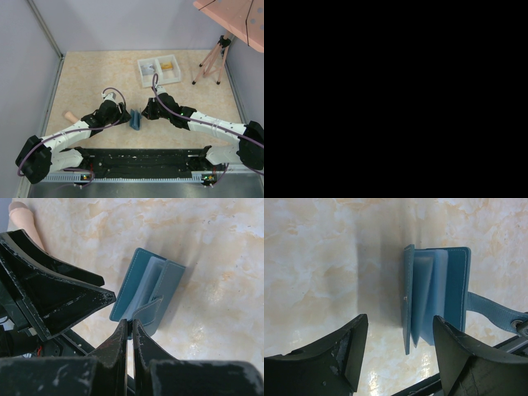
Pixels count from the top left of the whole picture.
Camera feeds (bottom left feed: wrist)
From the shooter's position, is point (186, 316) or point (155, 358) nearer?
point (155, 358)

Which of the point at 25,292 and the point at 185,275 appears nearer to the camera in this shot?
the point at 25,292

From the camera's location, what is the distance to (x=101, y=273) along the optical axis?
0.330 metres

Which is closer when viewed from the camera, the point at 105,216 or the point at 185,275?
the point at 185,275

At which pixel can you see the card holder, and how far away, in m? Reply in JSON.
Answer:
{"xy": [136, 286], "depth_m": 0.230}

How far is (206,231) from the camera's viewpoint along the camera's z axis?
0.230 m

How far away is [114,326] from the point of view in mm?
318

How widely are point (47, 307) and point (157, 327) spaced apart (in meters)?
0.157

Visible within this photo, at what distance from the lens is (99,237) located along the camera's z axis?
13.00 inches

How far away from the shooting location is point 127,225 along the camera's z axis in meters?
0.297

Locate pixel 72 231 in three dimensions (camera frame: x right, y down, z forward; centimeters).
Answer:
(-12.1, -13.3, 36.8)

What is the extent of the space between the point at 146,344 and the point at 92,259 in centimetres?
27.9

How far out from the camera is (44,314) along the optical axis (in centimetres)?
17.2

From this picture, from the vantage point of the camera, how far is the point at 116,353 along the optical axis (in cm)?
8.0

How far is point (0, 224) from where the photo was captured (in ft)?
1.801

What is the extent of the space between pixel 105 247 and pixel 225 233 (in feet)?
0.645

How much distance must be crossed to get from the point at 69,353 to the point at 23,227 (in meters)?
0.300

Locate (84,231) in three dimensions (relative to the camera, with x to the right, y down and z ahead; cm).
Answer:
(-9.3, -12.8, 35.1)
